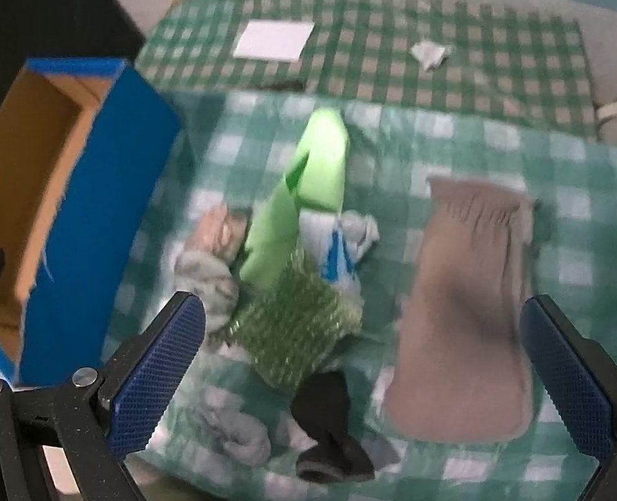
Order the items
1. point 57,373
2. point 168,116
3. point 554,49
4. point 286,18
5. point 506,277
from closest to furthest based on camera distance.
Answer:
point 506,277
point 57,373
point 168,116
point 554,49
point 286,18

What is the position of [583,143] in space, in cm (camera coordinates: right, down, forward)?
(26.0, -9.4, 28.3)

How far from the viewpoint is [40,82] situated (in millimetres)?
380

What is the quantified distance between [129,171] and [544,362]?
0.361 m

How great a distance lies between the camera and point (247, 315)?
12.14 inches

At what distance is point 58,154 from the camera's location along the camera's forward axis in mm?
439

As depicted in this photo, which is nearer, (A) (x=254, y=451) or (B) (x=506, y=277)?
(B) (x=506, y=277)

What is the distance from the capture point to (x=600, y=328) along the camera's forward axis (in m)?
0.250

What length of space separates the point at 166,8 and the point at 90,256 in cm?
108.6

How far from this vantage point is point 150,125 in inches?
13.62

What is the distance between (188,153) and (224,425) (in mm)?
267

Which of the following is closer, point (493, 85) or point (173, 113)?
point (173, 113)

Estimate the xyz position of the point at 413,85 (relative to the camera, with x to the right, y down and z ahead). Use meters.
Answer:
(0.210, -0.335, 0.706)

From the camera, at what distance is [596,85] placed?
0.789 meters

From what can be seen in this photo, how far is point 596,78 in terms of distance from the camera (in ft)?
2.504

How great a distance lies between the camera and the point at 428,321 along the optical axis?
250mm

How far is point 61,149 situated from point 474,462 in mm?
594

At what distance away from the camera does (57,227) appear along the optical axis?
26.8 cm

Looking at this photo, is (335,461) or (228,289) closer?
(335,461)

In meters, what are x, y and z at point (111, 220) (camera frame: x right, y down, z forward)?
(-0.190, -0.022, 0.333)

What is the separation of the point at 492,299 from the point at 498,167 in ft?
0.432

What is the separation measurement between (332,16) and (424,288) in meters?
0.773

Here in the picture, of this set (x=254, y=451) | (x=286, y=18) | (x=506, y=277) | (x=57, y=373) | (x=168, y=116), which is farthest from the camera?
(x=286, y=18)
